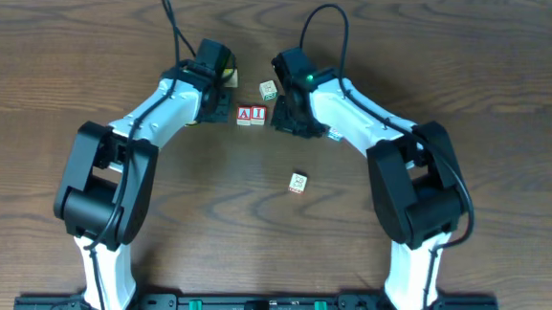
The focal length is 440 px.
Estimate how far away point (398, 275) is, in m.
0.631
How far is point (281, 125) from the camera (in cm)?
84.8
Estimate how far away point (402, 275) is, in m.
0.618
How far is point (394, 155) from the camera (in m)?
0.493
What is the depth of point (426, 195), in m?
0.512
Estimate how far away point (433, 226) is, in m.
0.511
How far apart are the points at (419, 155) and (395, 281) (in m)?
0.225
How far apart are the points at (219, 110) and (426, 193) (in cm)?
44.9
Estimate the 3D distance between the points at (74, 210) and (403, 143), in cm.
39.2
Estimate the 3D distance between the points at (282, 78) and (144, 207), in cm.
35.7
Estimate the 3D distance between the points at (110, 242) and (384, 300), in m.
0.461
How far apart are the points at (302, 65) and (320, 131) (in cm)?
16.1
